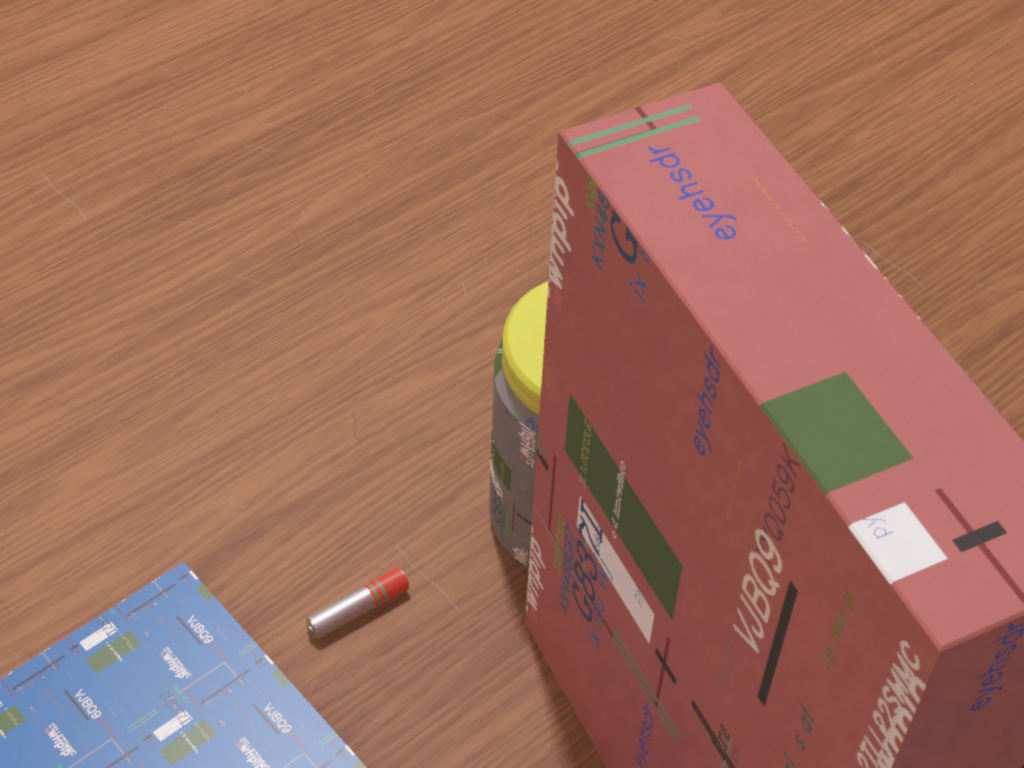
### Depth to the battery near column 357, row 603, please.
Roughly 70.2 cm.

### Answer this for the image: the surface at column 884, row 258 closer to the camera than the surface at column 798, row 419?
No.

### ok so the surface at column 873, row 251 and the surface at column 176, row 633, which one is further away from the camera in this shot
The farther one is the surface at column 873, row 251.

### please estimate depth for the surface at column 222, row 334
80.6 cm or so.

### How far off is the battery near column 357, row 603 from the surface at column 176, row 633?
Just about 7.3 cm.

### Find the depth of the surface at column 659, row 414.
50.1 cm or so.

### Distance from the surface at column 659, row 414 to the surface at column 873, row 251?
38.6 cm or so.

